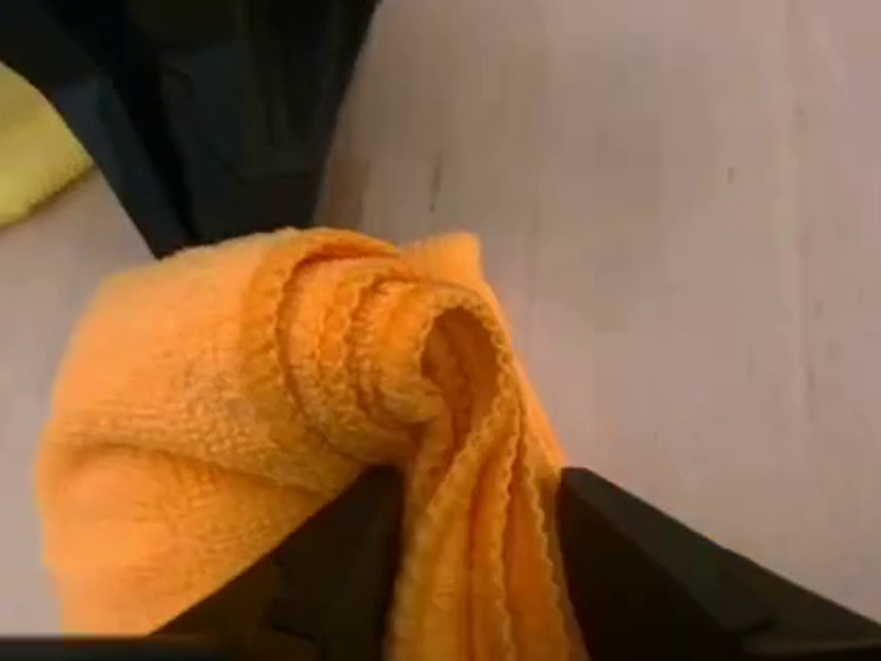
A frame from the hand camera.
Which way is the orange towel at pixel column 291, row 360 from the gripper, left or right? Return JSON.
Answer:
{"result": "left"}
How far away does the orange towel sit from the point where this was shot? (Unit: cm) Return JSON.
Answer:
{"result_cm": 9.8}
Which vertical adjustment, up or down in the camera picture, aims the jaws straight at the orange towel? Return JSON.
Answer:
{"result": "up"}
